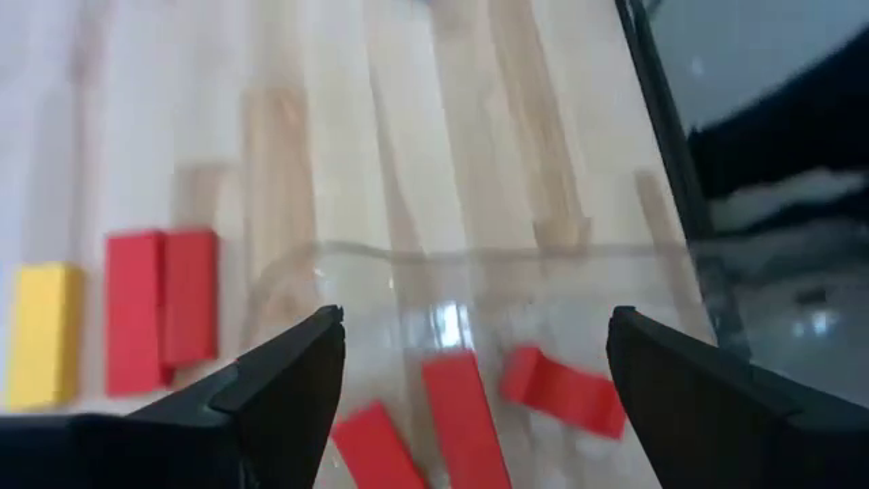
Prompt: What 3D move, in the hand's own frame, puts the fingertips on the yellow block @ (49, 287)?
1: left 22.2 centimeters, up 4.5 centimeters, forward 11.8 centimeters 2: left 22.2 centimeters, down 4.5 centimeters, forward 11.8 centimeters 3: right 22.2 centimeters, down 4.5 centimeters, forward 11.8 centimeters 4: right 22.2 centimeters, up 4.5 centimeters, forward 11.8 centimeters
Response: 2

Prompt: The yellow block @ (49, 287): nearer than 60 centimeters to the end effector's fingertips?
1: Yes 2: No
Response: 1

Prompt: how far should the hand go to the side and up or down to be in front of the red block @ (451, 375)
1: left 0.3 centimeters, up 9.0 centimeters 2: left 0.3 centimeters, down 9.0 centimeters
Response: 2

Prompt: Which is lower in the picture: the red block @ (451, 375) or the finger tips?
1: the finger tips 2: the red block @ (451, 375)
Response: 2

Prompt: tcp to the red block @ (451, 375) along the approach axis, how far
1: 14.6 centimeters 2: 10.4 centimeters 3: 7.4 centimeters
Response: 2

